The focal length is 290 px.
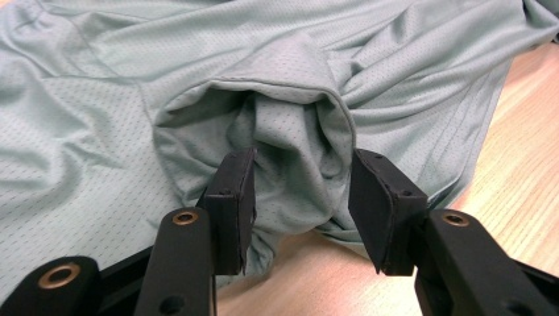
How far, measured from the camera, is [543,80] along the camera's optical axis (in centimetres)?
21.6

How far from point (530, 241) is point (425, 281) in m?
0.116

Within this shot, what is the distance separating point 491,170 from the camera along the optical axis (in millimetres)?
161

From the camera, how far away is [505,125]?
18.3cm

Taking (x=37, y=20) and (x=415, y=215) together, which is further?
(x=37, y=20)

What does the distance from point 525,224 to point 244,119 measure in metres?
0.152

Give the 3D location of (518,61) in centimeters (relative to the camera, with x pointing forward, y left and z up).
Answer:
(22.5, -19.2, 7.7)

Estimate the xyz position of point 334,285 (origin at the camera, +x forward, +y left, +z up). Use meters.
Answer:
(0.117, -0.023, -0.053)

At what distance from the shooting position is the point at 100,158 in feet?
0.437

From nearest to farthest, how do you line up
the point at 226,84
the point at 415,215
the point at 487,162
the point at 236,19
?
the point at 415,215 < the point at 226,84 < the point at 487,162 < the point at 236,19

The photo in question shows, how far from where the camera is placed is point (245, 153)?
9.6 cm

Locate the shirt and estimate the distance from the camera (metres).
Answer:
[99, 132], 0.139 metres

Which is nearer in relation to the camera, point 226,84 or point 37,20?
point 226,84

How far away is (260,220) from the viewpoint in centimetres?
9.6

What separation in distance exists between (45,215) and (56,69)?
3.54 inches

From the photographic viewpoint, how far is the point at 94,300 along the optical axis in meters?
0.055

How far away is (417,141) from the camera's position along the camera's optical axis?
16.4 cm
